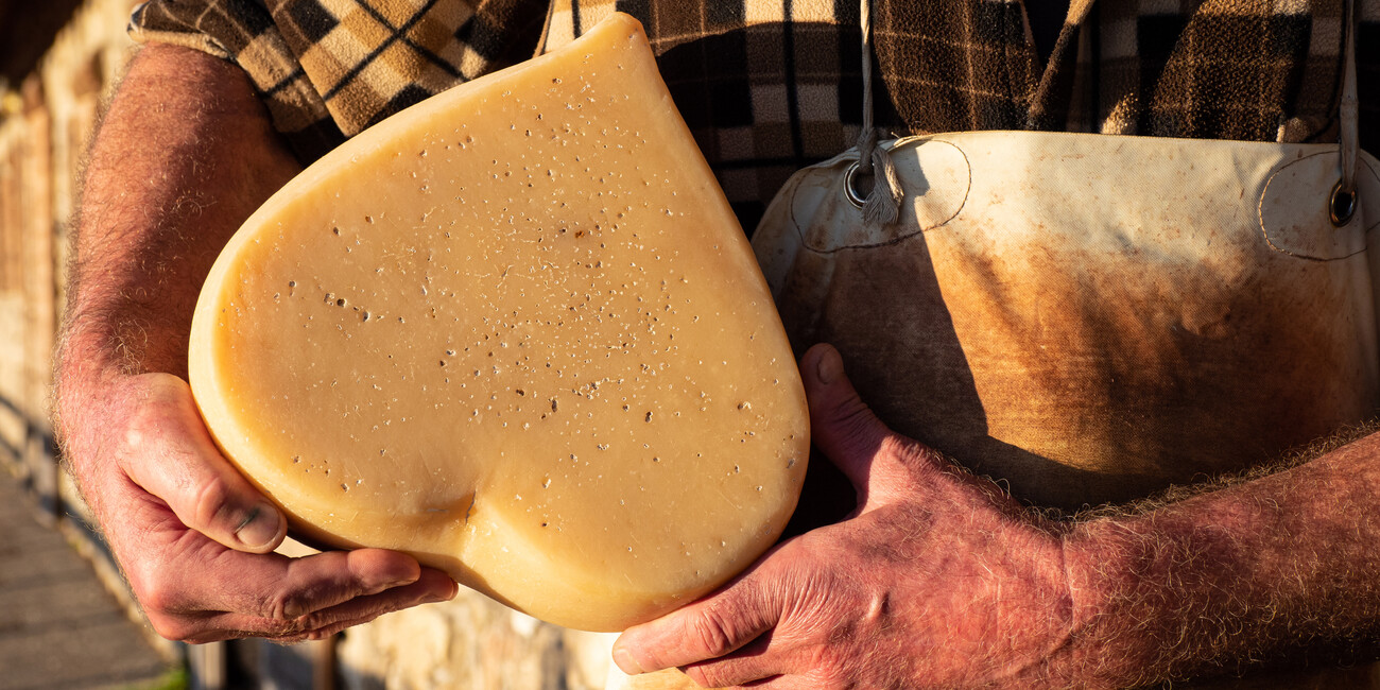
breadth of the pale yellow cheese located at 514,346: 24.0 centimetres
